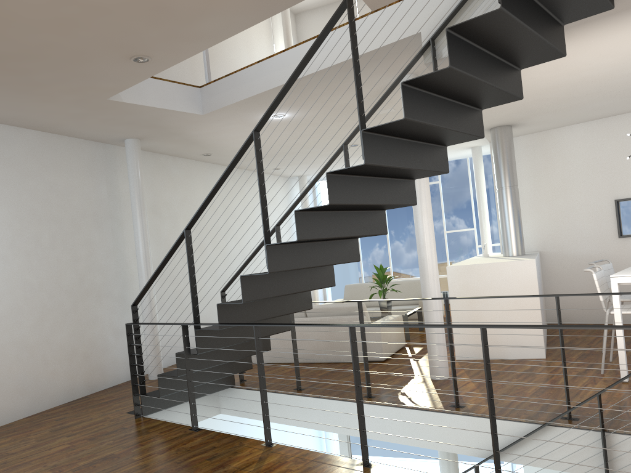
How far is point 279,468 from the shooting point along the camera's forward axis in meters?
2.81

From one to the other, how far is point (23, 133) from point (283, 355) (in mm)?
3124

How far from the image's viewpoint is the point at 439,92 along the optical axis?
8.99 ft

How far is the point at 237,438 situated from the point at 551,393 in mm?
2063

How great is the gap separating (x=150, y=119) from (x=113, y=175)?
1.06 meters

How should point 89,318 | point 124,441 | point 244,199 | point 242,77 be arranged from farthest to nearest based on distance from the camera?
point 244,199, point 89,318, point 242,77, point 124,441

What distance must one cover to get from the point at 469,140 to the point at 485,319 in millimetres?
2079

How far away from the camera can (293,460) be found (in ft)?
9.50

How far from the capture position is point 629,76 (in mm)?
4240

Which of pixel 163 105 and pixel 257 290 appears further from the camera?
pixel 163 105

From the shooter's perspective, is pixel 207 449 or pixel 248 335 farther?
pixel 248 335

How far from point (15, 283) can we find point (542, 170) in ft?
18.0

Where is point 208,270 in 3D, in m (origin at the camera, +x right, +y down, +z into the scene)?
(-1.35, 0.24, 6.92)

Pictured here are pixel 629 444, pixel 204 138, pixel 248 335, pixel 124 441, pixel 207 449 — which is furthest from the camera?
pixel 204 138

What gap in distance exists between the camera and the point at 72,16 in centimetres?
277

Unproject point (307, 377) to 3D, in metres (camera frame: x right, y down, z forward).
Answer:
(-0.07, 1.12, 4.83)

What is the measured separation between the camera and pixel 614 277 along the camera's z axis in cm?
369

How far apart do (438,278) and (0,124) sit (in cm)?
377

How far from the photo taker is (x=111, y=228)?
548 centimetres

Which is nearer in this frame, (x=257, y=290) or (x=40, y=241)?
(x=257, y=290)

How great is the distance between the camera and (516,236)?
18.5 ft

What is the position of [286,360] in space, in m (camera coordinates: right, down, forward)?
(-0.30, 1.11, 5.53)

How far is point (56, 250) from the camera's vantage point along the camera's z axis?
4853 millimetres
